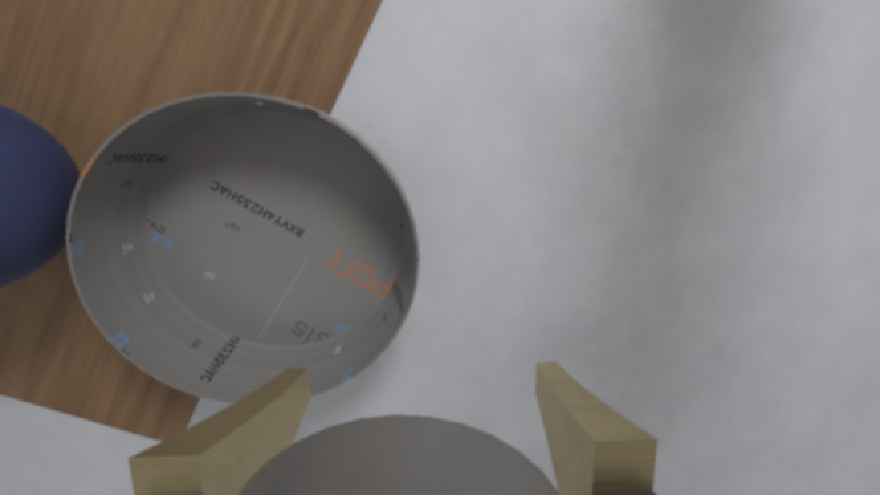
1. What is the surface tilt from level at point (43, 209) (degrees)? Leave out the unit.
77
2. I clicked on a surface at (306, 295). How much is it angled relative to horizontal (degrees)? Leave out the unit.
0
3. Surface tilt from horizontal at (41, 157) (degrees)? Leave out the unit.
90
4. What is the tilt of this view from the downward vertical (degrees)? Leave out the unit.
18
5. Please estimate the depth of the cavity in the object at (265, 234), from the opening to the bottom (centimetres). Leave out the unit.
3.2
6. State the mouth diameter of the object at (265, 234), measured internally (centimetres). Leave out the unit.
11.2
